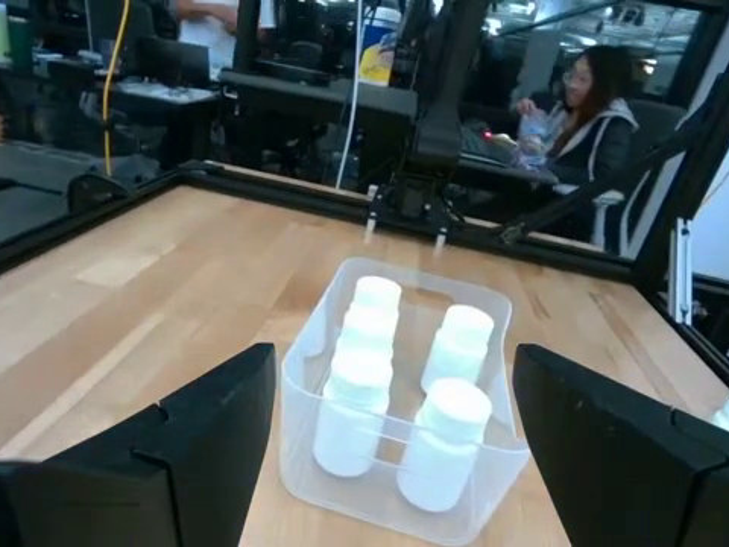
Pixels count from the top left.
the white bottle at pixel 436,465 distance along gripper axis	10.6 cm
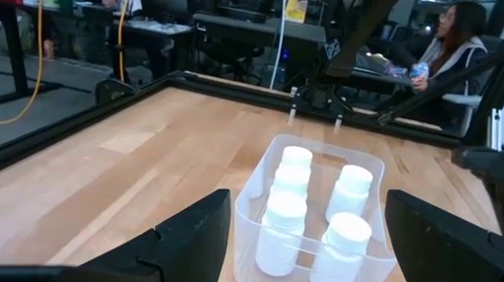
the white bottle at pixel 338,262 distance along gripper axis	10.5 cm
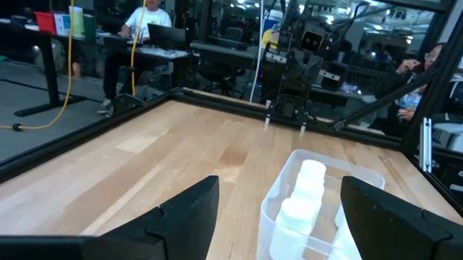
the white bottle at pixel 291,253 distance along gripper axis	10.4 cm
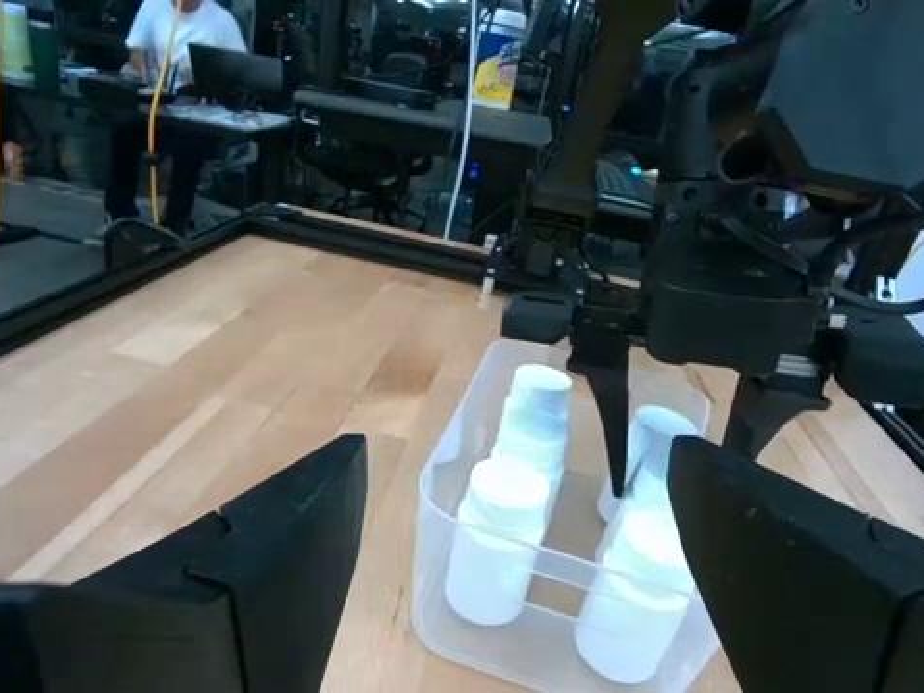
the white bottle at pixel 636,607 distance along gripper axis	9.7 cm
